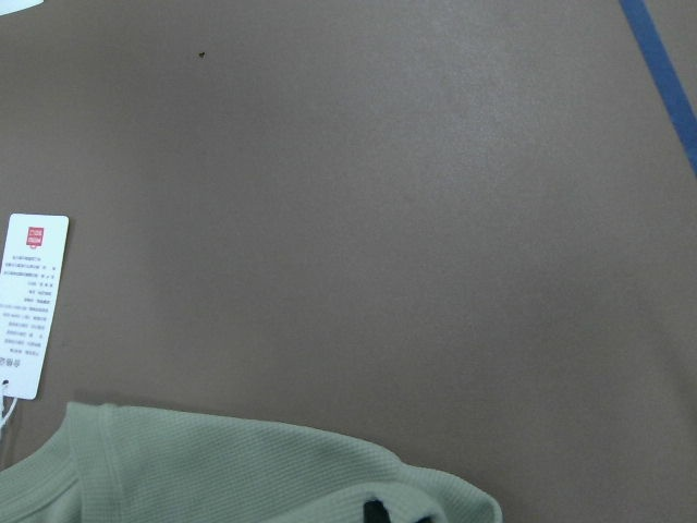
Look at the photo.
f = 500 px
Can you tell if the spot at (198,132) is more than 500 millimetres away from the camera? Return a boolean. false
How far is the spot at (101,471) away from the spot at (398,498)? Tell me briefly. Best guess: 149 millimetres.
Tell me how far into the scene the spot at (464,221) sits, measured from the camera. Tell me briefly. It's about 240 millimetres away.
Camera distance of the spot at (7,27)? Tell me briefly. 319 millimetres, roughly.
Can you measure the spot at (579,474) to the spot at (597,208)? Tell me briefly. Roughly 116 millimetres.
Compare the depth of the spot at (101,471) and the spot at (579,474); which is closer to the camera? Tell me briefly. The spot at (579,474).
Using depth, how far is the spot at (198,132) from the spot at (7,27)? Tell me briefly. Estimated: 161 millimetres.
